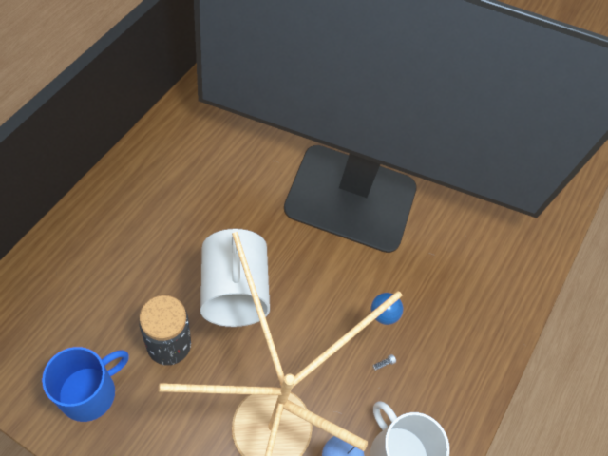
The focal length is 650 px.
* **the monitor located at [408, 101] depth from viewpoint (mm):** 925
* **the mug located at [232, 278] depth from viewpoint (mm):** 838
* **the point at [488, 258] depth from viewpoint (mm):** 1168
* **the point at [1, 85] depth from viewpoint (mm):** 2282
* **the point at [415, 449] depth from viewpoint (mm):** 991
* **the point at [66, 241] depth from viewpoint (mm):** 1089
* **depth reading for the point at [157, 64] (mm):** 1167
